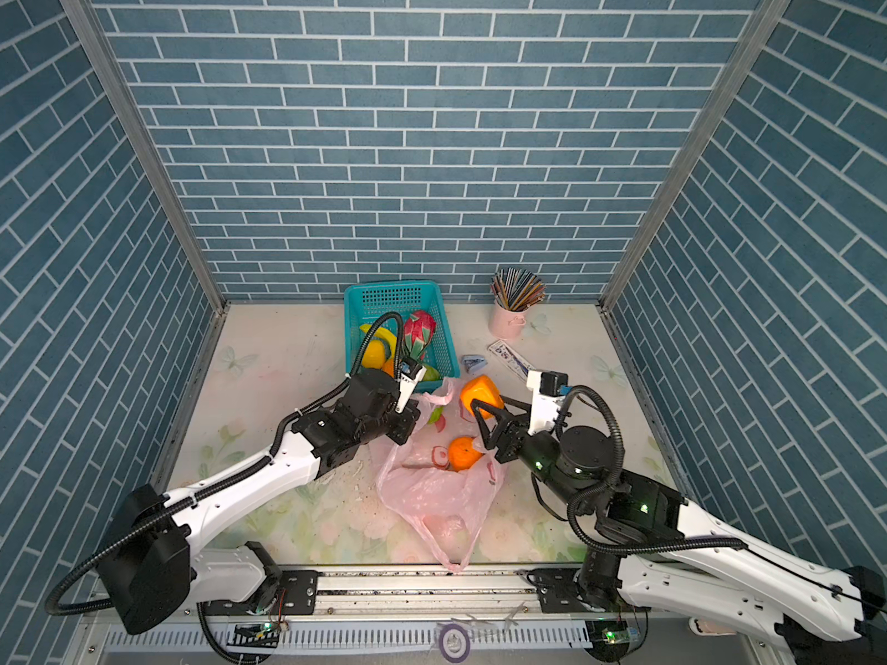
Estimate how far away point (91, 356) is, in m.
0.745
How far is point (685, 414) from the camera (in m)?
0.947
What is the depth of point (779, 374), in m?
0.713
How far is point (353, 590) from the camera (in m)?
0.766
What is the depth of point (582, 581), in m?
0.668
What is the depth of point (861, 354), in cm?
58.6
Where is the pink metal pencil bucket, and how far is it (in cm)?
(505, 323), 109.1 cm
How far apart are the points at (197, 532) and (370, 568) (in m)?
0.470
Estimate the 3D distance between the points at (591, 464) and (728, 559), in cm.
17.9
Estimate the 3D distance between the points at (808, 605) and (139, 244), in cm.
120.4
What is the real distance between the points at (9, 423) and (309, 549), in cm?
53.2
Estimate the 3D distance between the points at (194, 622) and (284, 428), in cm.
46.4
